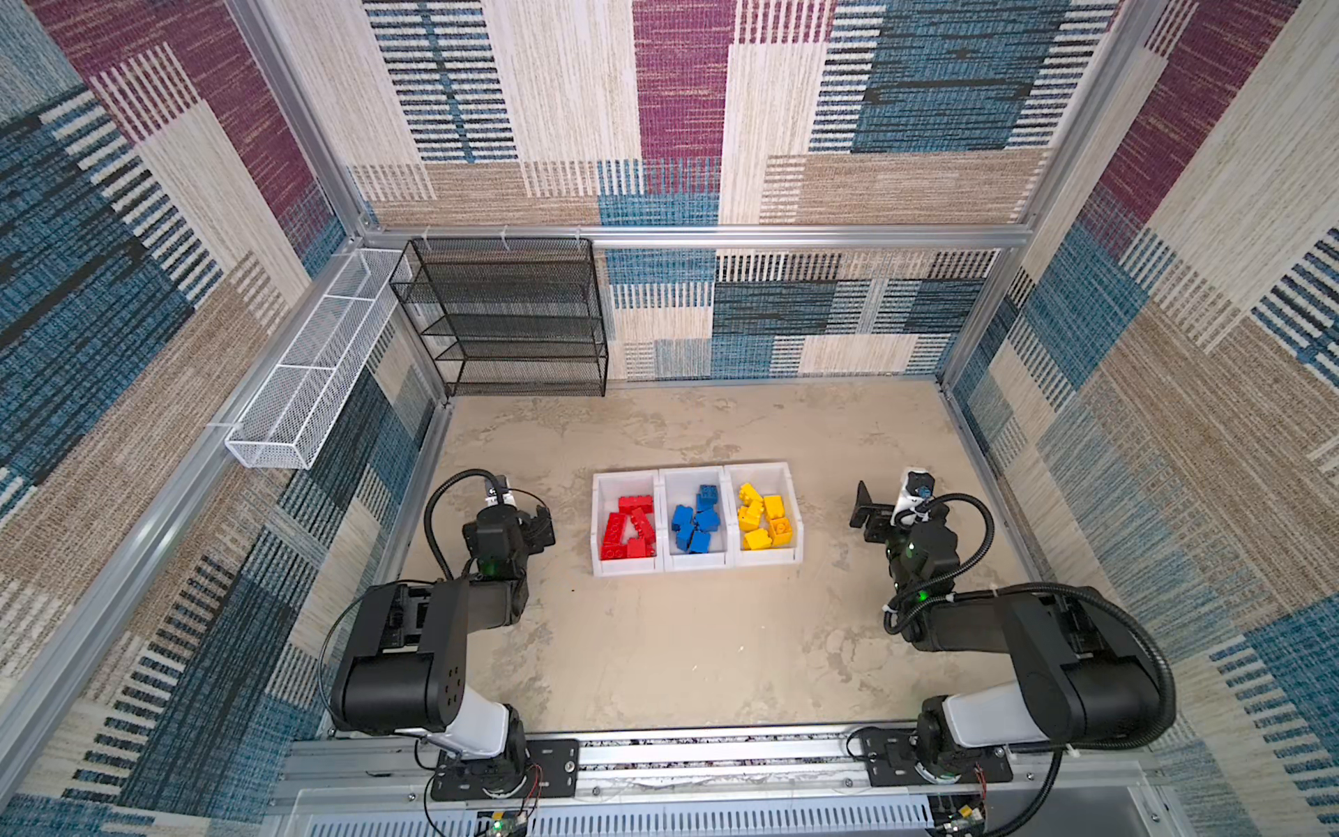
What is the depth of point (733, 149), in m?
0.86
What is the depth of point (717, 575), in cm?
93.9
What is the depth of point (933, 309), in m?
1.12
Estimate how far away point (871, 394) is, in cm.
121.2
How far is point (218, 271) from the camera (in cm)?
66.3
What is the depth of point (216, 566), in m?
0.66
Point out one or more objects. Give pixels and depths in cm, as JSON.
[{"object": "red wide brick", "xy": [628, 504], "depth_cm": 99.5}, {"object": "red long brick tall", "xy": [613, 547], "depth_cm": 94.2}, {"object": "black wire shelf rack", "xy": [498, 317], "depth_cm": 111.8}, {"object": "white wire mesh basket", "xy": [288, 424], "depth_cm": 71.3}]
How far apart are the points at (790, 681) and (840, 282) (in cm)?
75.7
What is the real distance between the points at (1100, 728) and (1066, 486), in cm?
58.4
